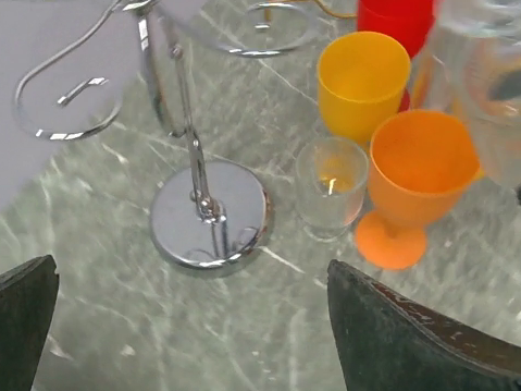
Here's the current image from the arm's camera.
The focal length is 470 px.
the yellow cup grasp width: 8.1 cm
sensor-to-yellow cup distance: 46.4 cm
